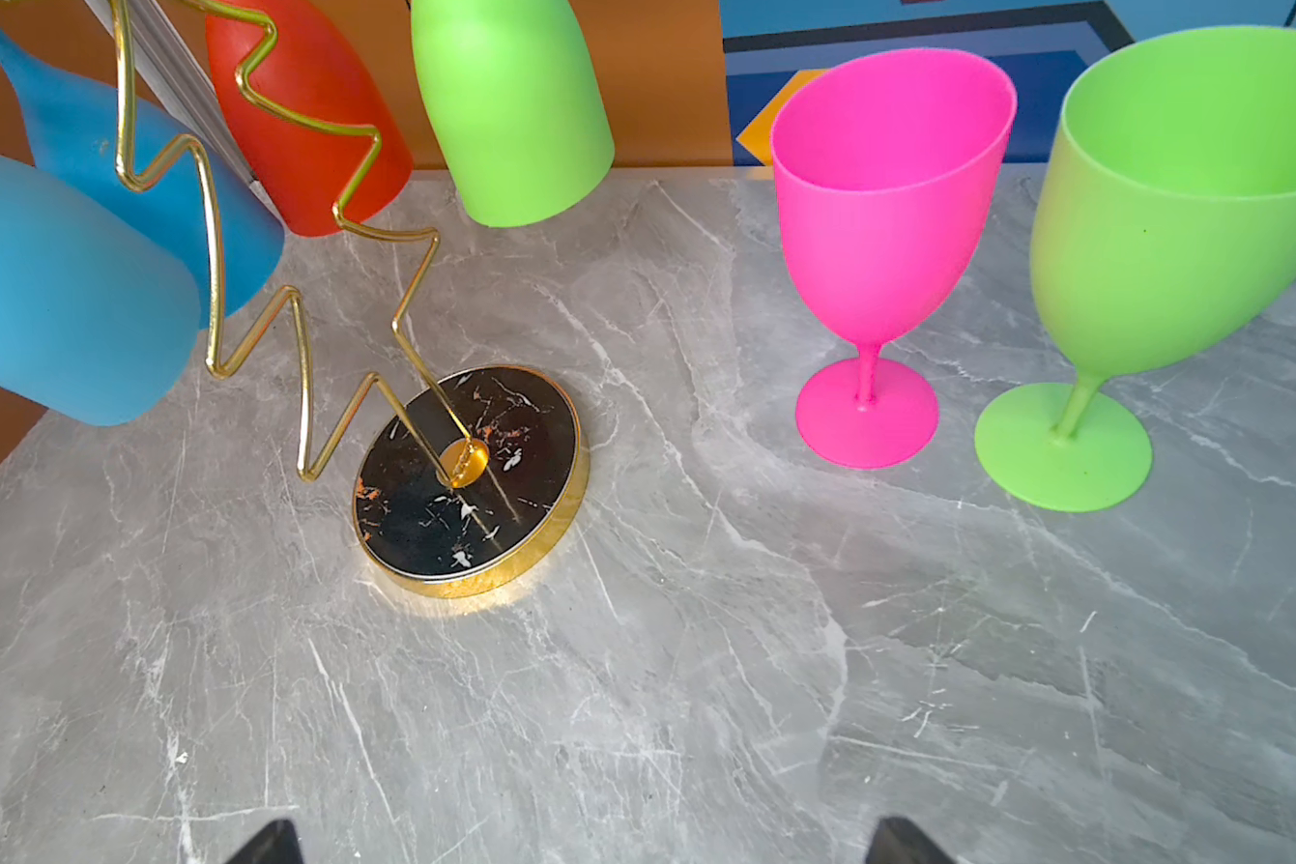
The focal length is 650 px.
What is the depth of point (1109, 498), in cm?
30.9
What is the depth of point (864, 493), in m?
0.347
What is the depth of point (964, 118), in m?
0.257
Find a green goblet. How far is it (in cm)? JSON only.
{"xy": [1228, 132], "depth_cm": 23.0}
